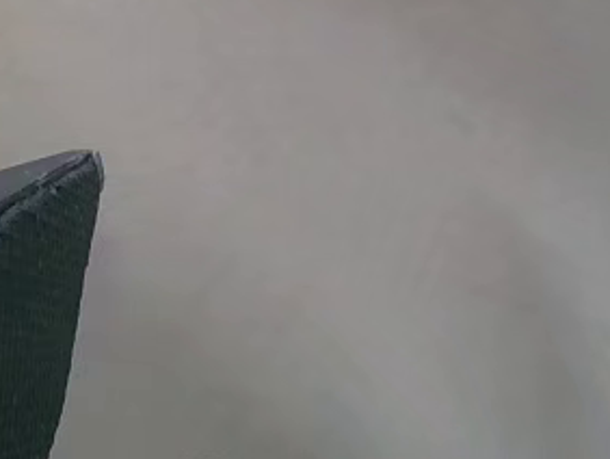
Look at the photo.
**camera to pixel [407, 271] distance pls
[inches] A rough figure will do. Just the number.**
5

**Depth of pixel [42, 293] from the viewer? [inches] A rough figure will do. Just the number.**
3

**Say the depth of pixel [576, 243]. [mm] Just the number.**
142

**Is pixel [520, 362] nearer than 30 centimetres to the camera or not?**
Yes.

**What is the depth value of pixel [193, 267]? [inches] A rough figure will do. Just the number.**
5

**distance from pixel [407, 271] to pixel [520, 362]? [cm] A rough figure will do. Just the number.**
2

